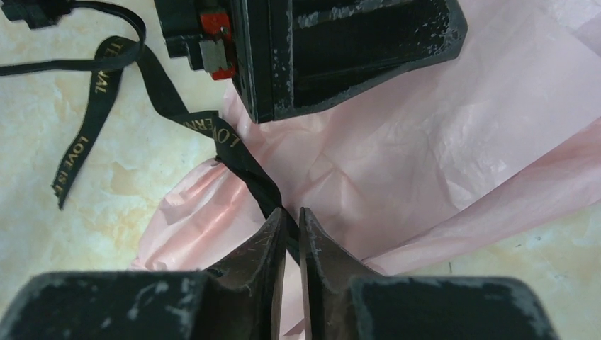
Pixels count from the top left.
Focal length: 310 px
### To extend this photo's scene beyond the black ribbon at (203, 120), continuing away from the gripper, should I add canvas on the right or left edge?
Options: right | left
left

### Moving sideways at a steady speed, the pink paper at (397, 163) would exit the picture quickest by heading which way, right or left?
Options: left | right
right

### Turned upside down, would this picture show the black ribbon at (203, 120) on the gripper's left?
Options: no | yes
no

